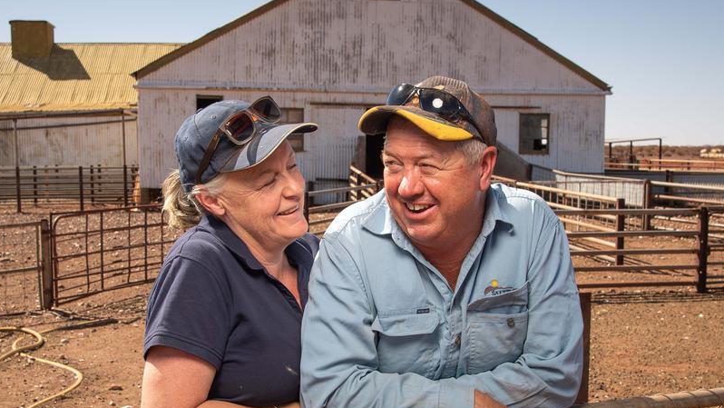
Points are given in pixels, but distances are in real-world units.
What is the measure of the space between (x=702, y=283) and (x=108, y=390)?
7.82 m

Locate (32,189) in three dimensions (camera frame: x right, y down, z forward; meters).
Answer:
(-10.83, -0.47, 25.64)

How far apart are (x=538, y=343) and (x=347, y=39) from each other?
21368mm

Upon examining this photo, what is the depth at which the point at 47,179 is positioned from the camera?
25.8 meters

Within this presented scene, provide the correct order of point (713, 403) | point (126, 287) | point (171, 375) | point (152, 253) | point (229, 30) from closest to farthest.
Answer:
point (171, 375)
point (713, 403)
point (126, 287)
point (152, 253)
point (229, 30)

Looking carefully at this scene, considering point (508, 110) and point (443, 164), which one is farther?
point (508, 110)

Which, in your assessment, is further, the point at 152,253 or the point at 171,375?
the point at 152,253

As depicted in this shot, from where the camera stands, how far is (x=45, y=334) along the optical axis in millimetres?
8427

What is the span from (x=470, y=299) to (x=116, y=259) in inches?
452

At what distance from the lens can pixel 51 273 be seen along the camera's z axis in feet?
31.4

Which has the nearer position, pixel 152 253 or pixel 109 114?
pixel 152 253

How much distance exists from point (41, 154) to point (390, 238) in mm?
26660

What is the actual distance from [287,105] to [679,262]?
12895 mm

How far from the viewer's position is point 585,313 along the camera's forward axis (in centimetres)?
365

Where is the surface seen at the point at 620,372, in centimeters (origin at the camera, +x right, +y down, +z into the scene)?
(229, 149, 680)

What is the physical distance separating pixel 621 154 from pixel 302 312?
76.2m

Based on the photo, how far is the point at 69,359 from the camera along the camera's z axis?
7.51 metres

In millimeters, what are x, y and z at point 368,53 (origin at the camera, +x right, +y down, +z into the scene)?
(201, -4365, 22776)

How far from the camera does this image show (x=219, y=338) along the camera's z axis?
187 centimetres

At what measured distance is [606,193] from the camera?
1687 centimetres

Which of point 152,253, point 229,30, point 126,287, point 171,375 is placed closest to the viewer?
point 171,375

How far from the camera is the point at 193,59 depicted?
22368mm

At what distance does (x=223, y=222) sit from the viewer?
2.14 m
